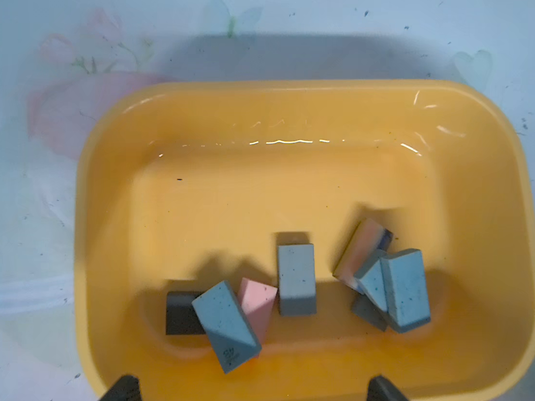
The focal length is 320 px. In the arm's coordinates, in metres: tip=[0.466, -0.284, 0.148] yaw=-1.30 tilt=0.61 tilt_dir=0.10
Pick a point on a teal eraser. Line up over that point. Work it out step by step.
Teal eraser: pixel (296, 255)
Going straight down, the gripper lands at: (237, 301)
Gap right in the picture ≈ 0.039 m
Gap up in the picture ≈ 0.024 m
Picture right, in the arm's axes = (cos(yaw), sin(yaw)) = (cos(-1.30), sin(-1.30)) = (0.267, -0.964)
Picture up, in the arm's axes = (-sin(yaw), cos(yaw)) = (0.964, 0.267)
Move = gap right × picture right + gap up × picture up = 0.039 × (0.267, -0.964) + 0.024 × (0.964, 0.267) = (0.034, -0.031) m
Target = tip + move = (0.466, -0.284) + (0.034, -0.031) = (0.500, -0.315) m
Distance to move = √(0.034² + (-0.031)²) = 0.046 m
Lined up to begin with (within 0.02 m)? 0.046 ≥ 0.02, so no
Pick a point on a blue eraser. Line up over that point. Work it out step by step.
Blue eraser: pixel (218, 311)
Going straight down, the gripper lands at: (237, 301)
Gap right in the picture ≈ -0.011 m
Gap up in the picture ≈ -0.006 m
Picture right, in the arm's axes = (cos(yaw), sin(yaw)) = (cos(-1.30), sin(-1.30)) = (0.267, -0.964)
Picture up, in the arm's axes = (-sin(yaw), cos(yaw)) = (0.964, 0.267)
Move = gap right × picture right + gap up × picture up = -0.011 × (0.267, -0.964) + (-0.006) × (0.964, 0.267) = (-0.009, 0.009) m
Target = tip + move = (0.466, -0.284) + (-0.009, 0.009) = (0.457, -0.275) m
Distance to move = √((-0.009)² + 0.009²) = 0.013 m
Lined up to begin with (within 0.02 m)? 0.013 < 0.02, so yes
